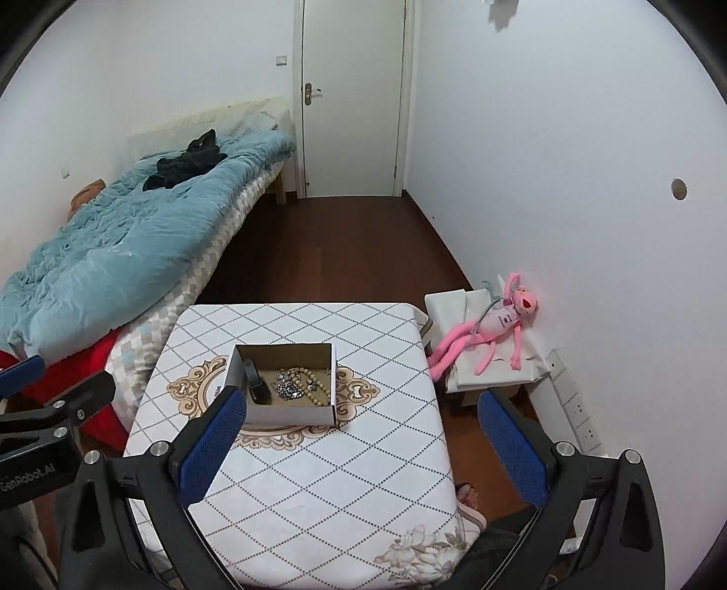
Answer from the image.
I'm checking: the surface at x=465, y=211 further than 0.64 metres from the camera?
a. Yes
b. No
a.
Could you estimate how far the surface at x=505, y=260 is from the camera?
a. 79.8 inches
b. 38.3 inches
b.
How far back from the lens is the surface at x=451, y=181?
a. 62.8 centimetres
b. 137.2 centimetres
b.
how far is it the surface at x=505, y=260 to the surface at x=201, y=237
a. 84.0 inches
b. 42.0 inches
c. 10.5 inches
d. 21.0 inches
b.
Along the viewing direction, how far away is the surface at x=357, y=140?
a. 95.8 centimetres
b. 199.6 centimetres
b.
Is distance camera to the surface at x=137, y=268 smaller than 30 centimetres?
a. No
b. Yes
a.
